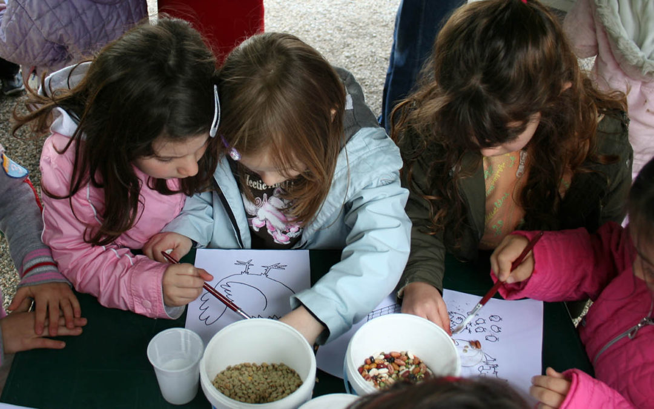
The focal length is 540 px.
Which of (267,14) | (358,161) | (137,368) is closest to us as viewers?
(137,368)

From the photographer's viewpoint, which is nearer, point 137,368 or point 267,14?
point 137,368

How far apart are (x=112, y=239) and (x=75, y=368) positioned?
23 centimetres

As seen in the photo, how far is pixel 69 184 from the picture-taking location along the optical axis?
854 mm

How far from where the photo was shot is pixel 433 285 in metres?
0.87

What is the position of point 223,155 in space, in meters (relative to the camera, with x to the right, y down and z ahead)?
(-0.18, -0.08, 0.92)

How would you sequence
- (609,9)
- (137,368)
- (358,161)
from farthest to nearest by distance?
(609,9) > (358,161) > (137,368)

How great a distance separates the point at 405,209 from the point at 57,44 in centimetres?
117

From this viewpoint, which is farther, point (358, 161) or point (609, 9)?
point (609, 9)

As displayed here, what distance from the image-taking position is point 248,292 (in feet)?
2.85

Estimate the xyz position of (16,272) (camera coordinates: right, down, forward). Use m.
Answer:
(-0.97, 0.21, 1.68)

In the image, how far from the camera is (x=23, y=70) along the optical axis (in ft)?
6.10

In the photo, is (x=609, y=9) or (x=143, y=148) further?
(x=609, y=9)

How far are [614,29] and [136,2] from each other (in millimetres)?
1291

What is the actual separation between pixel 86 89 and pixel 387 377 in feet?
1.91

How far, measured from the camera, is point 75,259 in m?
0.88

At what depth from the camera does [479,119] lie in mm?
796

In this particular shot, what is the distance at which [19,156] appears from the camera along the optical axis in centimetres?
210

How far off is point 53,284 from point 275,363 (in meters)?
0.42

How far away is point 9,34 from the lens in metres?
1.54

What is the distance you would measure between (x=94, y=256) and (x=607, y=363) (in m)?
0.80

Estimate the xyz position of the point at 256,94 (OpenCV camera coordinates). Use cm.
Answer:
(-10, -15, 76)

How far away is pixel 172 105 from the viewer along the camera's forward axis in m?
0.74
